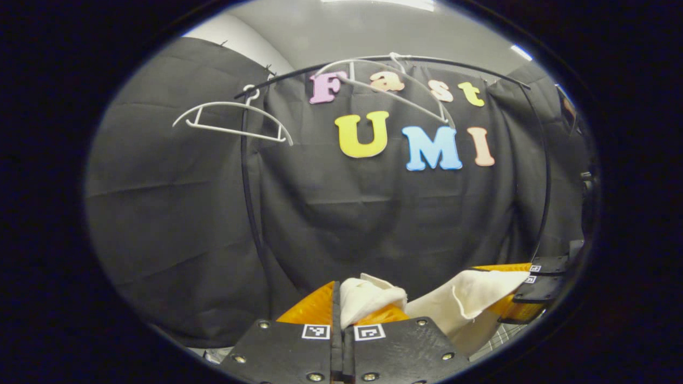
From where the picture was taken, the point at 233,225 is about 30 inches away.
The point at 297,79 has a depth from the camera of 43 inches.
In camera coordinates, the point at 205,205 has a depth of 25 inches.
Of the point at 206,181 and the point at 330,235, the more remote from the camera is the point at 330,235.
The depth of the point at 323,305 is 4 inches.
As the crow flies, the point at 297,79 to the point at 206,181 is 44 inches.
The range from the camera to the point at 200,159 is 24 inches.
